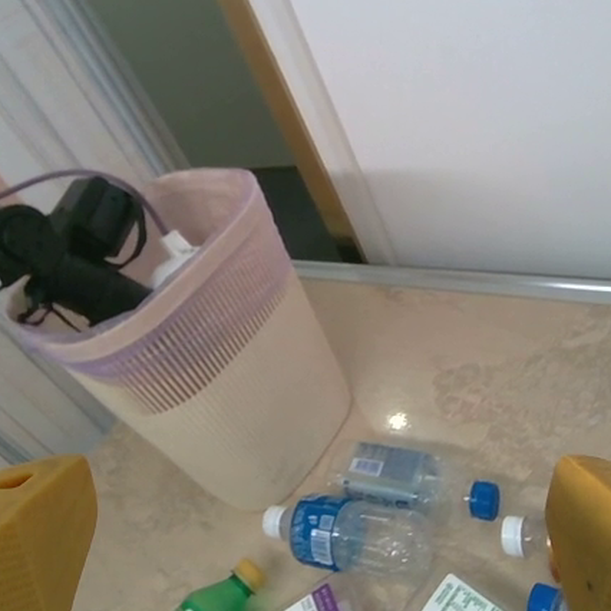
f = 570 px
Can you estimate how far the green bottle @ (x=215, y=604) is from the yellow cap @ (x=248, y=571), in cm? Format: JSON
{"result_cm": 3.9}
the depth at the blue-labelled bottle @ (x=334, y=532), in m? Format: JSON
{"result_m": 0.500}
